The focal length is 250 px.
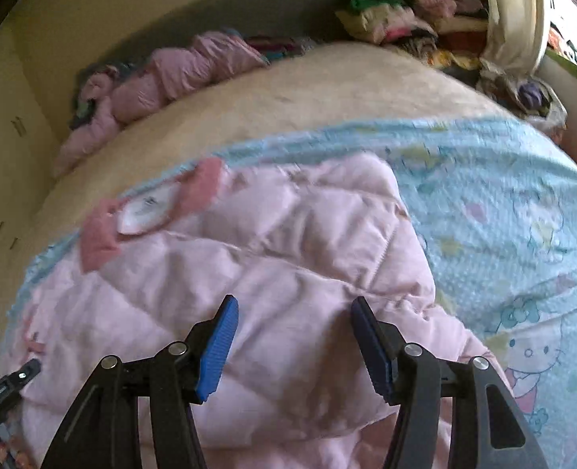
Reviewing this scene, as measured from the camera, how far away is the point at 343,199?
0.174 metres

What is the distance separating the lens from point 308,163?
29.0 cm

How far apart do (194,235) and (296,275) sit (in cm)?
9.4

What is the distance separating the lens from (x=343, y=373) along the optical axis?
104 mm

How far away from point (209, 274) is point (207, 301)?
1.9 centimetres

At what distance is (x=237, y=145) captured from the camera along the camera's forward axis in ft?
1.295

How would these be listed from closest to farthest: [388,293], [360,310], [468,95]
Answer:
[360,310] < [388,293] < [468,95]

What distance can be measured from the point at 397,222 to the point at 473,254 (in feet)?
0.316

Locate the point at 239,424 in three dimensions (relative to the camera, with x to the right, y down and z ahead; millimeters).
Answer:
(-26, 98, 97)

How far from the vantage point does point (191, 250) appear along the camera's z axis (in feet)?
0.551

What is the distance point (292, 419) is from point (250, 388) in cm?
2.7

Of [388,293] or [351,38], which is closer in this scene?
[388,293]

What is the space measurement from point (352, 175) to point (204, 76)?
1033 mm

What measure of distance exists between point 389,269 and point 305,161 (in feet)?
0.657

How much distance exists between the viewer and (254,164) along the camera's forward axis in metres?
0.325

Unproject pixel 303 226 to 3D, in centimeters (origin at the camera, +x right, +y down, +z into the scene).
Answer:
(1.0, -0.6, 16.4)

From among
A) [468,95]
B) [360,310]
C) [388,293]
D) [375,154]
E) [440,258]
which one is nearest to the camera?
[360,310]

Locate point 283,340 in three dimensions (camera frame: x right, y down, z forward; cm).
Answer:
(-0.3, 5.4, 11.8)

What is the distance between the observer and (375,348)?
0.080 m

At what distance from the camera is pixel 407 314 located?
113 millimetres

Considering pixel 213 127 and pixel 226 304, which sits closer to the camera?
pixel 226 304

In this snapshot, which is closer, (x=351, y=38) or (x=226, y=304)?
(x=226, y=304)

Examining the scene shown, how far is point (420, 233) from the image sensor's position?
0.206 metres
